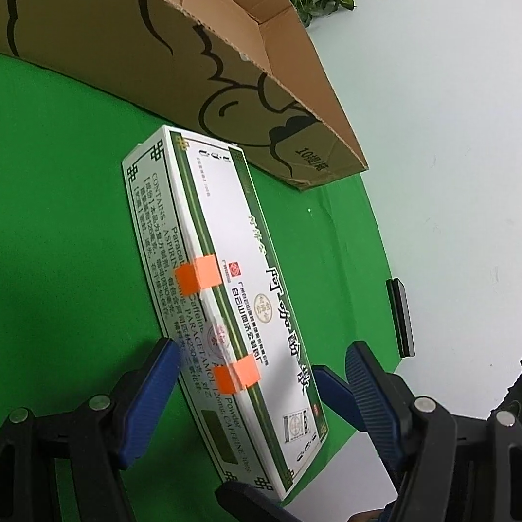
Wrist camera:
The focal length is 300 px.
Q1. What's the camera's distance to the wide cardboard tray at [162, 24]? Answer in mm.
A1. 96 mm.

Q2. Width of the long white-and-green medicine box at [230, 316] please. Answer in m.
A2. 0.064 m.

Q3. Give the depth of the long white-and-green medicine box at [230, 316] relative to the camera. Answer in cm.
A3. 11.5 cm.

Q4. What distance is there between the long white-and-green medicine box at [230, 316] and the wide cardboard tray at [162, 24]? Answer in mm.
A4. 133 mm.

